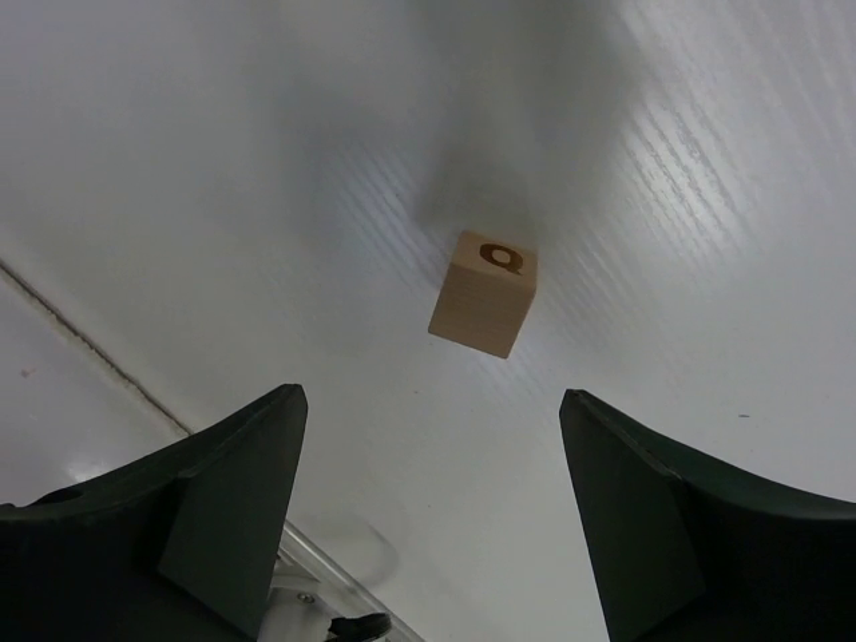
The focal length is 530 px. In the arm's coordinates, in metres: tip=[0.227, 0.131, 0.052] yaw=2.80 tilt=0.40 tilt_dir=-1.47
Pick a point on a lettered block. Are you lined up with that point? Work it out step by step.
Lettered block: pixel (484, 293)
Spot straight below the gripper: (448, 336)
Error right in the image ≈ 0.012 m
Error up in the image ≈ 0.017 m
Image right, in the arm's axes = (cos(yaw), sin(yaw)) = (cos(2.80), sin(2.80)) = (-0.942, 0.335)
Image up, in the arm's axes = (-sin(yaw), cos(yaw)) = (-0.335, -0.942)
Move = error right * image right + error up * image up = 0.012 * (-0.942, 0.335) + 0.017 * (-0.335, -0.942) = (-0.017, -0.012) m
Target = tip + move = (0.227, 0.131) + (-0.017, -0.012) = (0.210, 0.119) m
Distance to move = sqrt((-0.017)^2 + (-0.012)^2) = 0.021 m
Lined up (within 0.02 m)? 0.021 >= 0.02, so no
